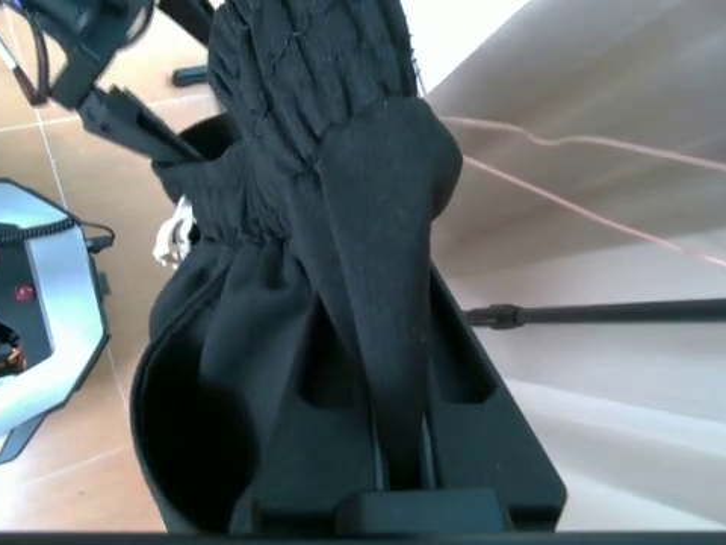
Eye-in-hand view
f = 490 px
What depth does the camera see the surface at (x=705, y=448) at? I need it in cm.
68.1cm
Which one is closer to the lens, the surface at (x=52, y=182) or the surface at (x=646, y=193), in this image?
the surface at (x=646, y=193)
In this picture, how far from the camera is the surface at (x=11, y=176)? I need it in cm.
109.0cm
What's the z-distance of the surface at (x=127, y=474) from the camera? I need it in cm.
112.3cm
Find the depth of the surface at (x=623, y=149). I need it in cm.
68.6cm
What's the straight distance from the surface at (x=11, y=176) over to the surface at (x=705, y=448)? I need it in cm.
142.9cm
